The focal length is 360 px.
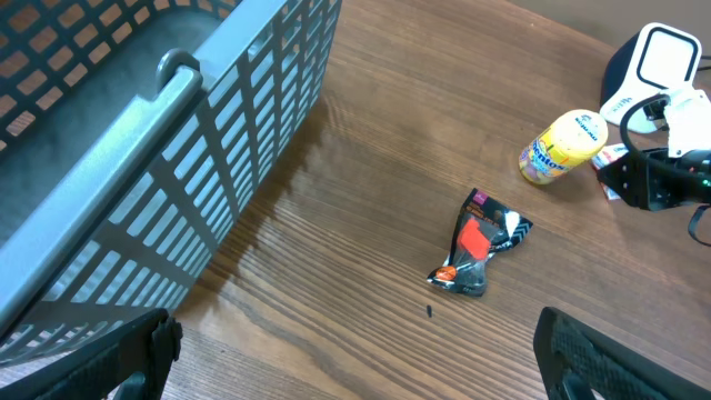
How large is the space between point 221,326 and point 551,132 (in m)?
0.421

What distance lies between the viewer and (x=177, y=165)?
18.3 centimetres

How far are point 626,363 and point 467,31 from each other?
1.980 ft

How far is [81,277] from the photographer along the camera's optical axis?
0.510 feet

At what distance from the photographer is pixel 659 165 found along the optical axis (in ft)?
1.242

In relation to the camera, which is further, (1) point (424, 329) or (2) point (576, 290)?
(2) point (576, 290)

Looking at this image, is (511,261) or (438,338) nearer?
(438,338)

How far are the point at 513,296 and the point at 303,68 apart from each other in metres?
0.335

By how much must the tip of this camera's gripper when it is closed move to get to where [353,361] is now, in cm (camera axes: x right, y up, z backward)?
(-0.1, -13.0, -27.0)

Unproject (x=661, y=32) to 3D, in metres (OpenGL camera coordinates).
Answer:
(0.425, 0.234, -0.496)

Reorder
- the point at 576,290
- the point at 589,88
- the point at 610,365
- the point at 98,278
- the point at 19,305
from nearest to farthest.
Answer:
the point at 610,365, the point at 19,305, the point at 98,278, the point at 576,290, the point at 589,88

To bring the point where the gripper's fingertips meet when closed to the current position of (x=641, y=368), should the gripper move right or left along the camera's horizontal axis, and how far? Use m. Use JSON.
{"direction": "right", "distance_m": 0.052}

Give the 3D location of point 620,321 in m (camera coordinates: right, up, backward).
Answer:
(0.310, -0.142, -0.418)

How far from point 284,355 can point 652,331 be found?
42.4cm

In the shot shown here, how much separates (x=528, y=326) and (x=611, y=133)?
0.329m

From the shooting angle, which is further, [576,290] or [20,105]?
[576,290]

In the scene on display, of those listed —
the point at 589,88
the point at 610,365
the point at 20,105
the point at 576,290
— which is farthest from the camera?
the point at 589,88

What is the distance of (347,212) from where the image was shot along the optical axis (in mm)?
425

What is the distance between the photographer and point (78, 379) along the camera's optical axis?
6.4 centimetres

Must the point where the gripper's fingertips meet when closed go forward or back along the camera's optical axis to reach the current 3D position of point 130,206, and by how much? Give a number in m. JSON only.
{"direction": "forward", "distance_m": 0.066}

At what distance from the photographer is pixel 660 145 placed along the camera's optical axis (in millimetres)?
533

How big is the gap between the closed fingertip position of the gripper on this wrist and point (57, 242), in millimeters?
91

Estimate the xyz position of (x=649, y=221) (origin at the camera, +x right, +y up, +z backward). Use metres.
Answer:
(0.393, -0.028, -0.478)

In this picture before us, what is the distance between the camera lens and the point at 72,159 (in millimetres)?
372

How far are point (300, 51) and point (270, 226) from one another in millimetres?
203

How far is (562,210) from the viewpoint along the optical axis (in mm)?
466

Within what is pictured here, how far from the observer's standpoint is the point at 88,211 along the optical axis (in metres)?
0.111
